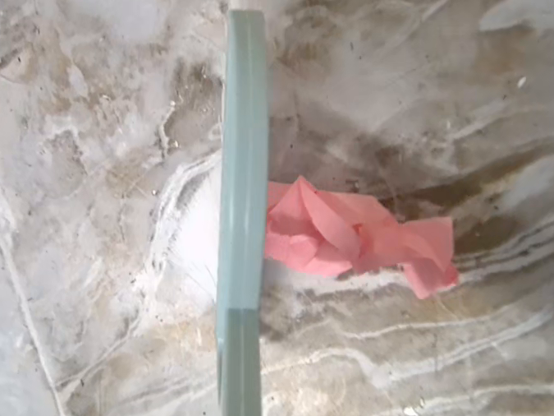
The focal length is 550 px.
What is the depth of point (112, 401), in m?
0.231
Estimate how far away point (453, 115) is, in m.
0.173
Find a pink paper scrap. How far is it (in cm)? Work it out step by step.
Position in the image: (332, 234)
Edges: (353, 269), (373, 198)
Apparent size = √((373 - 353)² + (269 - 198)²) = 74 px
Real size ≈ 2.3 cm
Distance from the camera = focal length · real size / apparent size = 550 · 2.3 / 74 = 17.1 cm
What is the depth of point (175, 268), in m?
0.213
